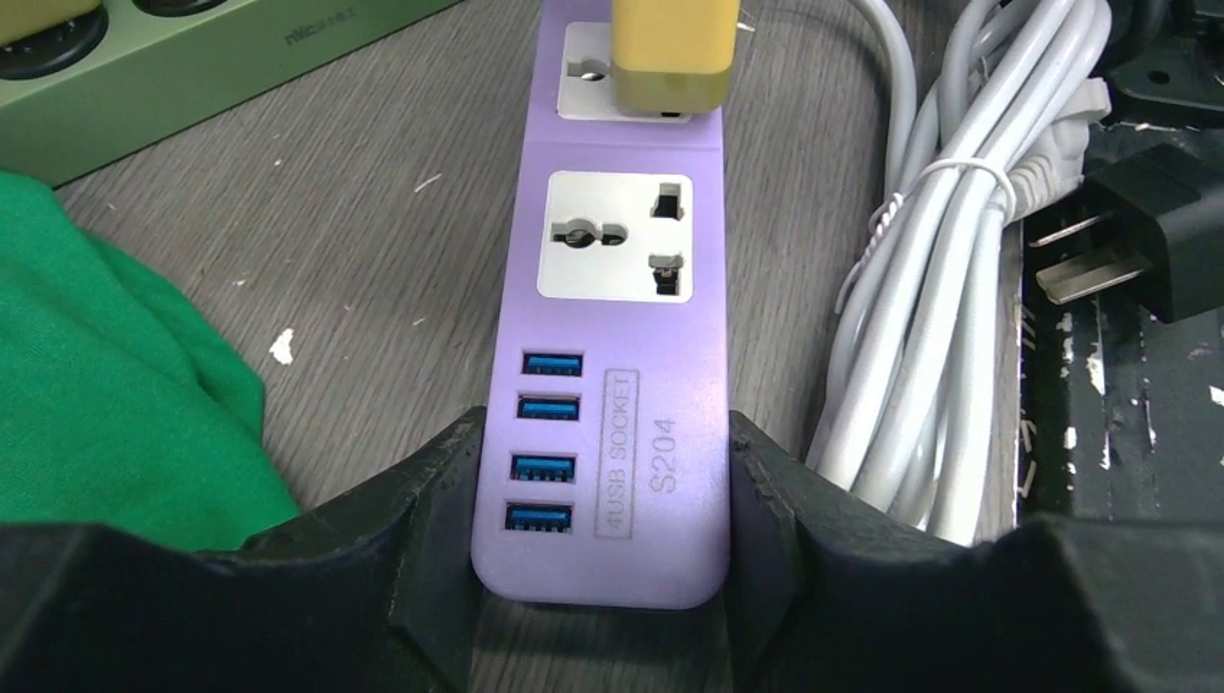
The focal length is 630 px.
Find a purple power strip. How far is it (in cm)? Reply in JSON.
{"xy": [601, 533], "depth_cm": 11.5}
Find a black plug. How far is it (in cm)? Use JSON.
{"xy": [1149, 198], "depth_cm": 14.1}
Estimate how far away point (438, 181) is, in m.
0.192
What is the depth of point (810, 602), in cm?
7.4
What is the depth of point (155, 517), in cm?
12.6
